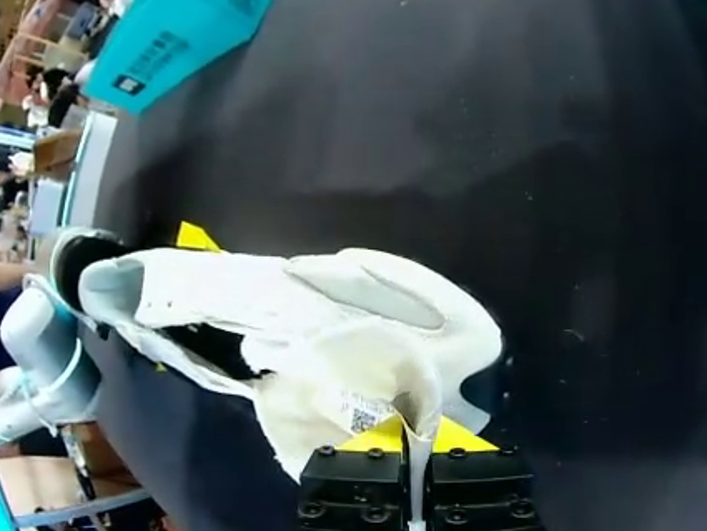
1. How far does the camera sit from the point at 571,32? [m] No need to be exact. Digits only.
0.15
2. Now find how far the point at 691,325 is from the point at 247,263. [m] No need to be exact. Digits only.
0.23
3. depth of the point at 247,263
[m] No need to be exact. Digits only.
0.17
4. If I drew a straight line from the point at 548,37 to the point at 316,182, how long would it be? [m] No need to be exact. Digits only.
0.19
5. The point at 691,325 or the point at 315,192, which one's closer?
point at 691,325
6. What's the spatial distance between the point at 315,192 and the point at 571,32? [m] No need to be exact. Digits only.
0.21
